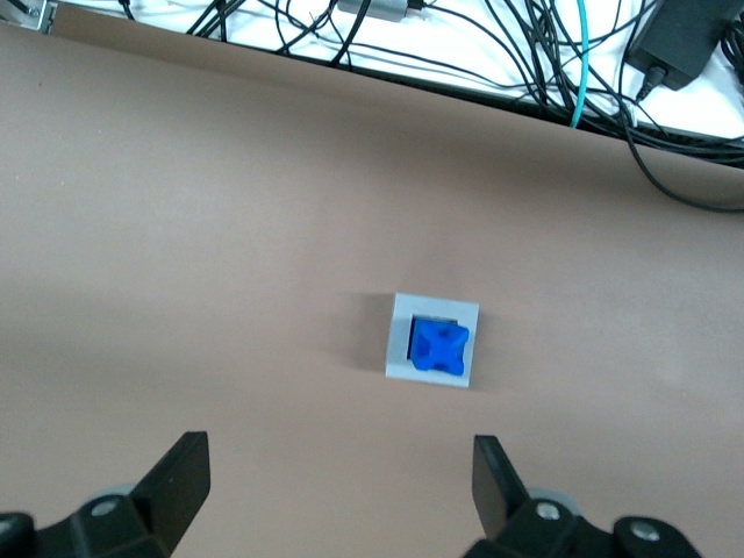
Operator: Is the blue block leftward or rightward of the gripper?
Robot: It's right for the blue block.
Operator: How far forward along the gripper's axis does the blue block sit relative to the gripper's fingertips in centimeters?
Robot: Approx. 29.8 cm.
